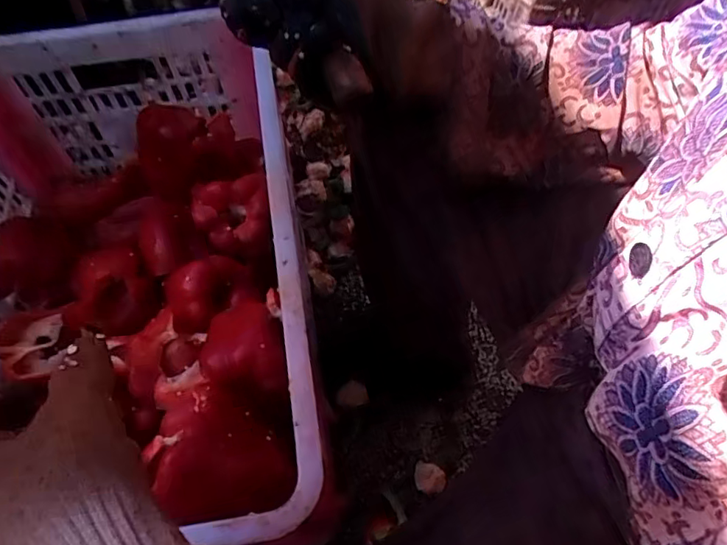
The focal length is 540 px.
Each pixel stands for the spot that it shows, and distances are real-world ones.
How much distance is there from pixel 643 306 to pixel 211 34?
512 mm

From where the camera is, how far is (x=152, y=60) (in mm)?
596

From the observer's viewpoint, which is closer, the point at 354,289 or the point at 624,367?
the point at 624,367

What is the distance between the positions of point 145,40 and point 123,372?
0.34m

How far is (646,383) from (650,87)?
0.683 feet

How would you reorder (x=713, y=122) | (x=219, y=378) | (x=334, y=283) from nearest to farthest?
(x=713, y=122) < (x=219, y=378) < (x=334, y=283)

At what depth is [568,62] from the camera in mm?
349

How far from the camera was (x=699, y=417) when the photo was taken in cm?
19.0

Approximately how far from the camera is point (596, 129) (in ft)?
1.16

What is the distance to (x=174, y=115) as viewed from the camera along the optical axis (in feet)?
2.06

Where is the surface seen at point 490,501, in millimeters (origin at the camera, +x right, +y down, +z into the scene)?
(85, 153, 364)

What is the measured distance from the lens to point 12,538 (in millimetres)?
189

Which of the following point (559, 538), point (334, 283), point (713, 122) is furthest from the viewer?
point (334, 283)

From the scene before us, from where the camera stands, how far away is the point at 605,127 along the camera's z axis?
0.35 meters

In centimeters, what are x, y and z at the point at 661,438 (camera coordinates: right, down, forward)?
(11.4, 6.4, 20.9)

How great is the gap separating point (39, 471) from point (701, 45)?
37.7 cm

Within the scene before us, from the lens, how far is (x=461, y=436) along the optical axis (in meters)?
0.69

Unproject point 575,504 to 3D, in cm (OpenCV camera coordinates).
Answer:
(13.1, 14.3, 33.6)

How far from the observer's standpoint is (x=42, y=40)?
0.56 metres

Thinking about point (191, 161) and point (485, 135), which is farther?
point (191, 161)

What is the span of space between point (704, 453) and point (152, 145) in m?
0.58

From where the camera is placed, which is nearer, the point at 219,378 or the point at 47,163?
the point at 219,378

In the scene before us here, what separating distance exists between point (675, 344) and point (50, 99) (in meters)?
0.67
